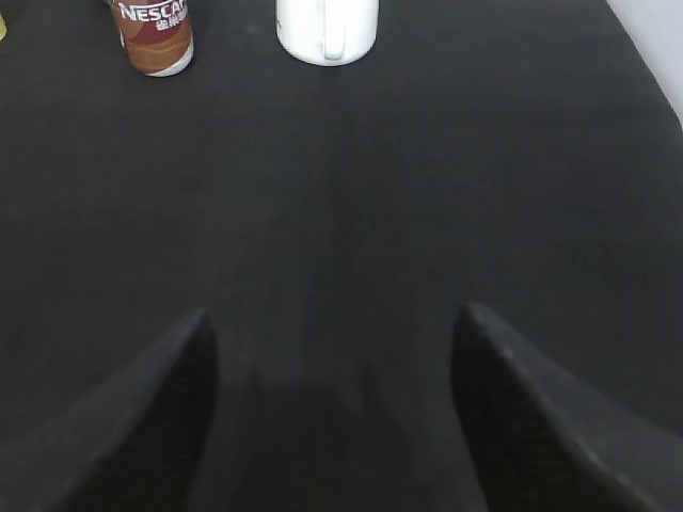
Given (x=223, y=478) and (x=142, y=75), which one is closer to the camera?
(x=223, y=478)

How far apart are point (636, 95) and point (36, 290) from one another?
1.365ft

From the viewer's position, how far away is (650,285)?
0.947 feet

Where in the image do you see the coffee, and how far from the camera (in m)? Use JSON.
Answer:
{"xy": [156, 35], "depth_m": 0.363}

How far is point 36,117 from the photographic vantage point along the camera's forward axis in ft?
1.193

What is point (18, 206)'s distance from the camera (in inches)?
12.51

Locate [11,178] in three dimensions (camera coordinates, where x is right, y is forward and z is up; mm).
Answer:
(-208, 331, 36)

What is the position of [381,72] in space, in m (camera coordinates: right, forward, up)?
(0.029, 0.404, 0.127)

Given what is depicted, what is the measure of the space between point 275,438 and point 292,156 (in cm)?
18.2

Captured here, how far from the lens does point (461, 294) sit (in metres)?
0.284

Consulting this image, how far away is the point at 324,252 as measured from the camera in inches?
11.82

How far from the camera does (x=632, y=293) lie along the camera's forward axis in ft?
0.936

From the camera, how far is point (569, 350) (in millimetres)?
264

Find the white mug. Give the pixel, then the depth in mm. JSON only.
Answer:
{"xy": [328, 30], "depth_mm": 378}

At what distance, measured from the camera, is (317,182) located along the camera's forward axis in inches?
13.11

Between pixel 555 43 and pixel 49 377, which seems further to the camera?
pixel 555 43

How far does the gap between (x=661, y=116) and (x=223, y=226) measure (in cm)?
31.3

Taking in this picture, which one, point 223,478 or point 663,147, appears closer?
point 223,478

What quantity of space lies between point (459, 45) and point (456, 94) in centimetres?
6.4
